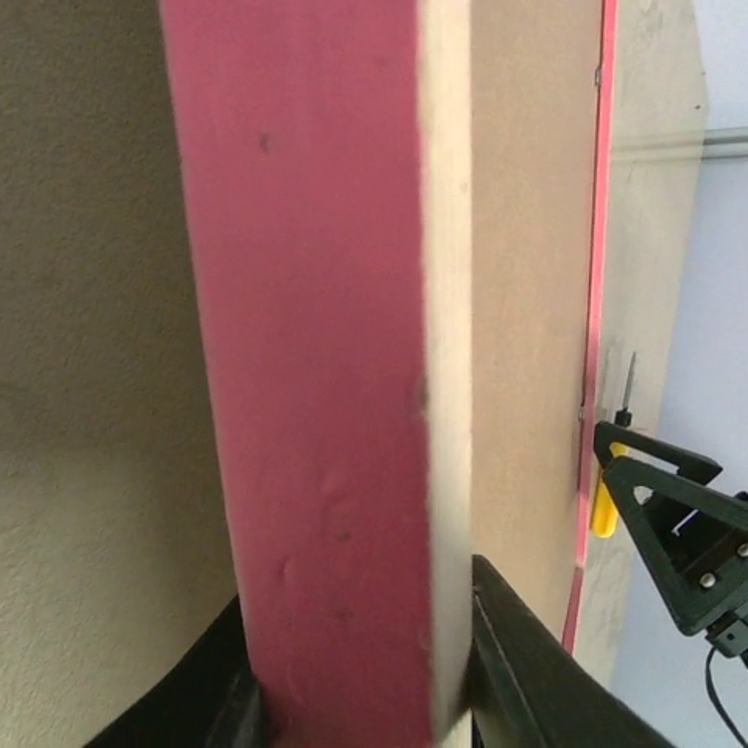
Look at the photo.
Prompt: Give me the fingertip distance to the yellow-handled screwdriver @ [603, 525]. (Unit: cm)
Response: Estimated at 39.7 cm.

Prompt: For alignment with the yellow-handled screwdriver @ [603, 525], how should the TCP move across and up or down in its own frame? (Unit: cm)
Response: The gripper should go 17.1 cm right and 21.9 cm down.

